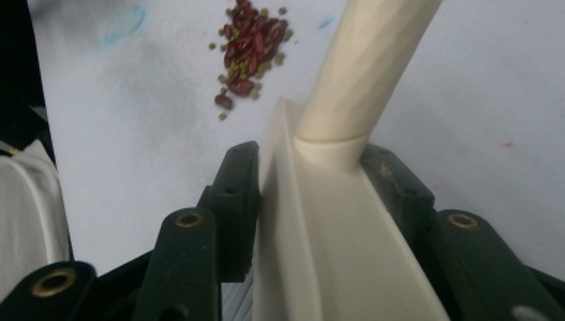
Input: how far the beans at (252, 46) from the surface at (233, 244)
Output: 0.174 m
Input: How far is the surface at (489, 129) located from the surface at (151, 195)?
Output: 0.192 m
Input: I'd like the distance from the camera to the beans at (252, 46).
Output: 0.219 m
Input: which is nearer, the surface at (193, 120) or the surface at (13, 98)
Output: the surface at (193, 120)
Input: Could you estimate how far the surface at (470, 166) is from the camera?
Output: 0.142 m
